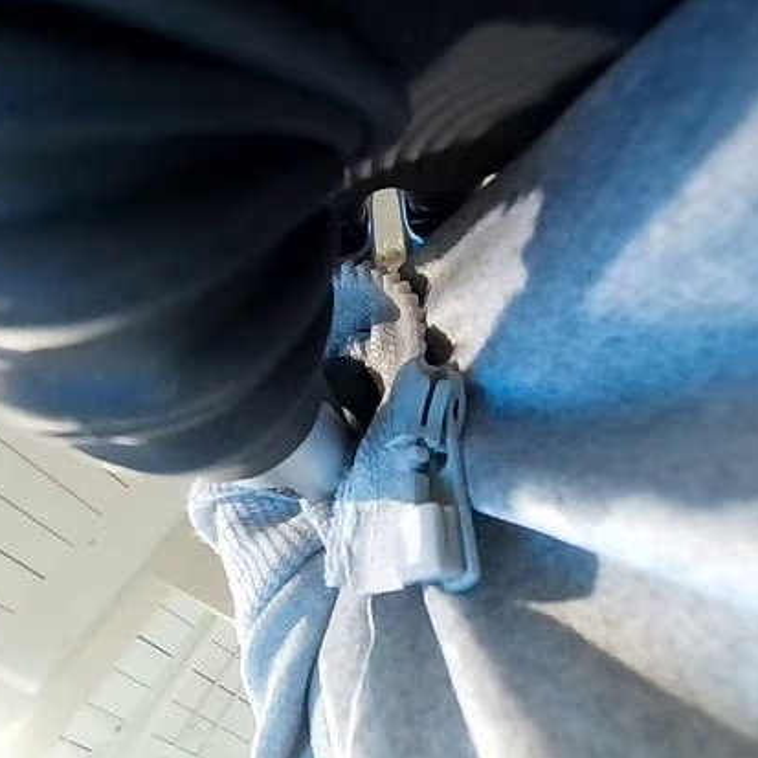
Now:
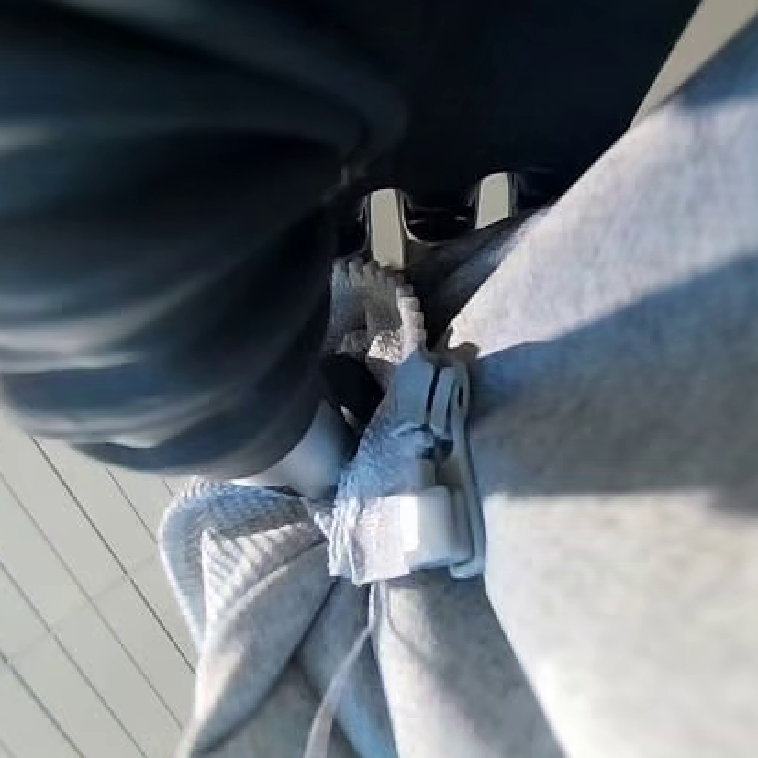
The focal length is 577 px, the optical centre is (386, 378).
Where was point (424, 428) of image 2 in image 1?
moved
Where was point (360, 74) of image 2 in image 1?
on the gripper
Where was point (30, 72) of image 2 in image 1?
on the gripper
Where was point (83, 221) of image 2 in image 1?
on the gripper
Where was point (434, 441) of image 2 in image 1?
moved
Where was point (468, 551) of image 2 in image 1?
moved
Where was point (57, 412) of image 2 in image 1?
on the gripper
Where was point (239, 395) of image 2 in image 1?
on the gripper
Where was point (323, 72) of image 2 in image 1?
on the gripper
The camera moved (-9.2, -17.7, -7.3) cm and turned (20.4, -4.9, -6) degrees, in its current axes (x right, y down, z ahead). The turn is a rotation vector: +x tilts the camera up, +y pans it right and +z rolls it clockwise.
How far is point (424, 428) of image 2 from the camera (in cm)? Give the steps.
Match in image 1: it moved, so can't triangulate
Estimated depth ≈ 8.3 cm
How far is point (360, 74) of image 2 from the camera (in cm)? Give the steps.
Match in image 1: it moves with the camera, so can't triangulate
Estimated depth ≈ 5.7 cm
